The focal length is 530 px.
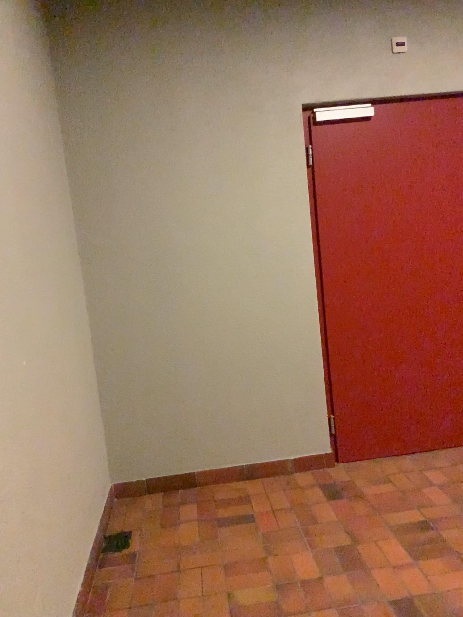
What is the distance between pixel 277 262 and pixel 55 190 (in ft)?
4.25

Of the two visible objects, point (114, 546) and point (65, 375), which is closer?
point (65, 375)

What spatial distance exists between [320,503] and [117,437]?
123cm

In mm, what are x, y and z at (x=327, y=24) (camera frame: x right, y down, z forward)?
(547, -1618, 2973)

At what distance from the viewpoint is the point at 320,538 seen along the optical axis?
2501 millimetres

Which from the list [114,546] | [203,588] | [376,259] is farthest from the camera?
[376,259]

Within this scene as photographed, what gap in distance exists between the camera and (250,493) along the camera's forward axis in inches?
119

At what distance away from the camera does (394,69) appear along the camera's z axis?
3.04 meters

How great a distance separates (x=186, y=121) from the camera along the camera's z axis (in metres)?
2.96

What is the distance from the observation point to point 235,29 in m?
2.93

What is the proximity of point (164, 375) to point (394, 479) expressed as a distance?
1.45m

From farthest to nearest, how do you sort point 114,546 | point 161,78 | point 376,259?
point 376,259, point 161,78, point 114,546

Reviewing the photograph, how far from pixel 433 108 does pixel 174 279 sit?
1.85m

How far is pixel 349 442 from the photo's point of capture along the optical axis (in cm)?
332

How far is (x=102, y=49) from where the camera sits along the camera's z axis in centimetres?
287

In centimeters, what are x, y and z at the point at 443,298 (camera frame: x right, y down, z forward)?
(132, -6, 327)

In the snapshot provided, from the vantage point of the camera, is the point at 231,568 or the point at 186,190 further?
the point at 186,190

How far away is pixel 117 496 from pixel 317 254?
6.09 ft

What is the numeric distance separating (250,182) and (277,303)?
0.73 meters

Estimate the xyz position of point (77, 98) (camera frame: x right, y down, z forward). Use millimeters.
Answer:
(-851, -1161, 2889)

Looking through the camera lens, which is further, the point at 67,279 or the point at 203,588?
the point at 67,279

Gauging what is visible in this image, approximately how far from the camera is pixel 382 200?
316cm

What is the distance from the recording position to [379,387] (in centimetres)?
330
